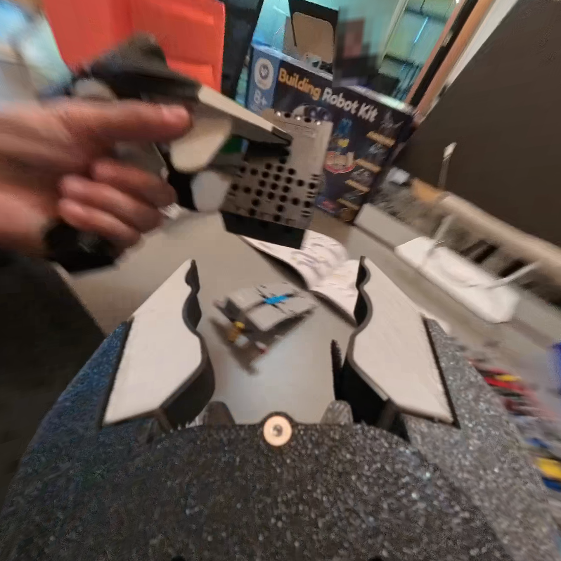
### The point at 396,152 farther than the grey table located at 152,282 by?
approximately 17.8 centimeters

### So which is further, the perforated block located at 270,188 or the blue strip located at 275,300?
the blue strip

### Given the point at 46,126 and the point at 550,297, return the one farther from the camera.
the point at 550,297

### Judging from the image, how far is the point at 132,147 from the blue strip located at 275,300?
approximately 18.5 centimeters

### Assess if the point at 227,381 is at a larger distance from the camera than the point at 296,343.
no

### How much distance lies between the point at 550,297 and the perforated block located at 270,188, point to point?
approximately 306.7 centimeters

